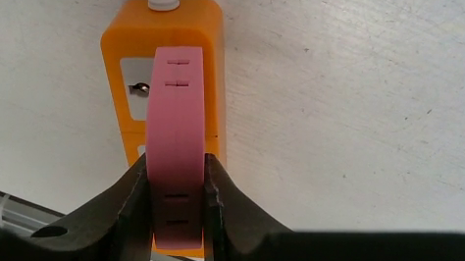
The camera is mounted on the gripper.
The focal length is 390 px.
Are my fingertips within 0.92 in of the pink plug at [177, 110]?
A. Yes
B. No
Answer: B.
